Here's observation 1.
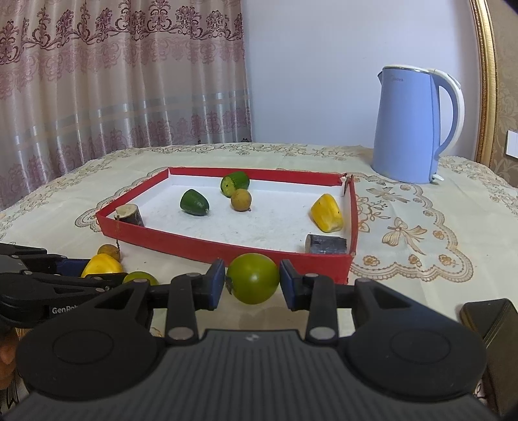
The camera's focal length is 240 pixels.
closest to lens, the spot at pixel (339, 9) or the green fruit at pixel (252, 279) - the green fruit at pixel (252, 279)
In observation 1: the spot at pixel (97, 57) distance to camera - 75.6 cm
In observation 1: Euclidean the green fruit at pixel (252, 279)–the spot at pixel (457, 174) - 60.4 cm
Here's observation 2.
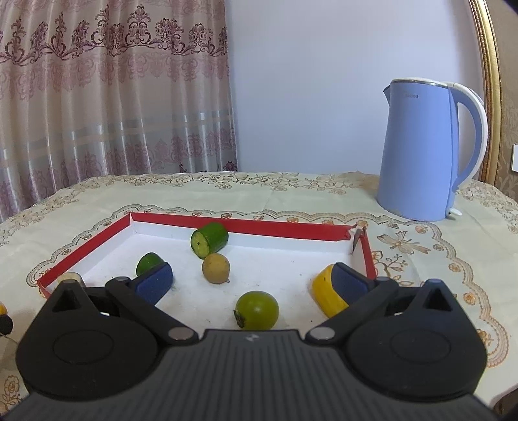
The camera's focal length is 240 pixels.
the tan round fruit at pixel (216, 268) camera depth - 22.3 cm
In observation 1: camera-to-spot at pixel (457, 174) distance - 43.0 cm
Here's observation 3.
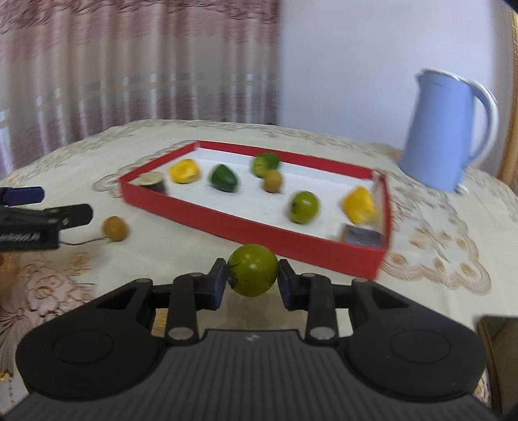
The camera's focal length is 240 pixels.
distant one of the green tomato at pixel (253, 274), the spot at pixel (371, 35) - the spot at pixel (371, 35)
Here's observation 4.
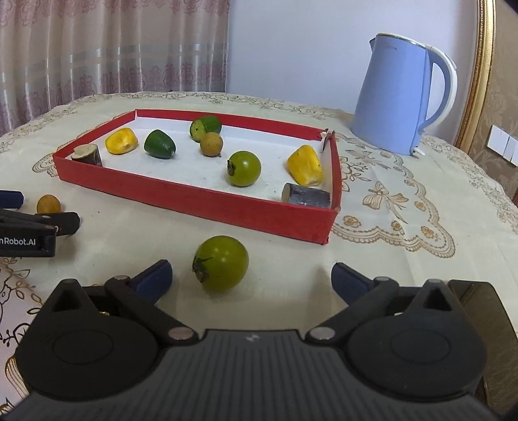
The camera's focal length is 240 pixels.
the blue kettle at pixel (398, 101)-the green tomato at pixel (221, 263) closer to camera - the green tomato
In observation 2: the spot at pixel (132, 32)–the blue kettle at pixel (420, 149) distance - 112.2 cm
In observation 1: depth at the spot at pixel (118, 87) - 84.6 cm
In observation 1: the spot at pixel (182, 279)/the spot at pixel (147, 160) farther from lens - the spot at pixel (147, 160)
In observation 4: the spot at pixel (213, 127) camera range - 32.1 cm
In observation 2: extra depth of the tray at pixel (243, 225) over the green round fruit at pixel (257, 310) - 12.5 cm
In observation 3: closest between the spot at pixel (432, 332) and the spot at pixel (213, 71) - the spot at pixel (432, 332)
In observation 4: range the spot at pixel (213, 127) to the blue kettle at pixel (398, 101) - 33.5 cm
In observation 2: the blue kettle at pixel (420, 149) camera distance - 30.2 cm
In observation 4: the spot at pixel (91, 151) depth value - 21.6 cm
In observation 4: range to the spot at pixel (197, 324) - 12.7 cm
